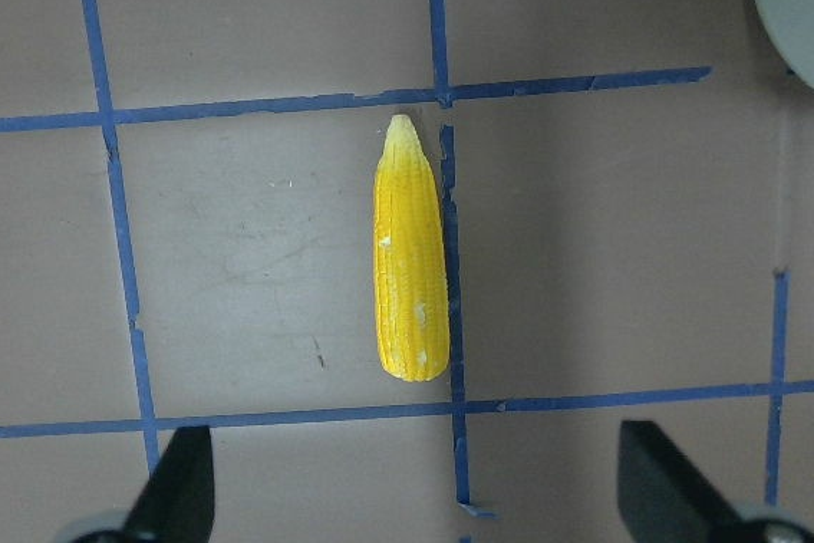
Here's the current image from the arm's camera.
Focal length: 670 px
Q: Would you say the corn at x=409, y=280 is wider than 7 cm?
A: No
